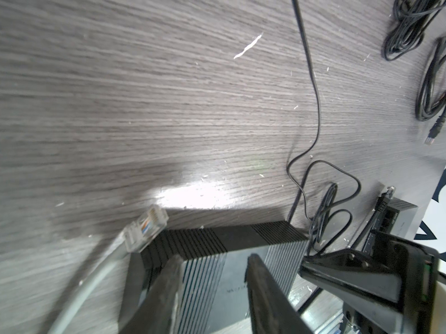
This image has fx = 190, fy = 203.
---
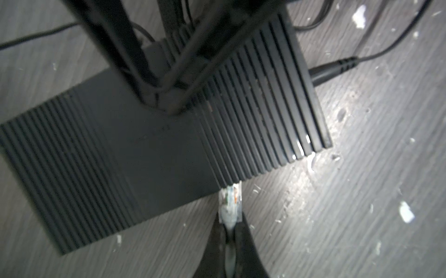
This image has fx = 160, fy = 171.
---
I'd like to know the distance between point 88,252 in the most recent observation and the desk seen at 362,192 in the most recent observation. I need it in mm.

182 mm.

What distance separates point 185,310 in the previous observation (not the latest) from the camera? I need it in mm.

115 mm.

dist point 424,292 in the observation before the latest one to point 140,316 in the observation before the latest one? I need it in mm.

233 mm.

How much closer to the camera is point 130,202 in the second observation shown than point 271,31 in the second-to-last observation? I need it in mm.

42 mm.

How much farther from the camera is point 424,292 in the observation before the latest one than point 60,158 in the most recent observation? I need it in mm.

95 mm.

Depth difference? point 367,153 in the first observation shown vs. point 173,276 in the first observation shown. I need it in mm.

167 mm.

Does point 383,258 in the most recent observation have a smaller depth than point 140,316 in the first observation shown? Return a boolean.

False

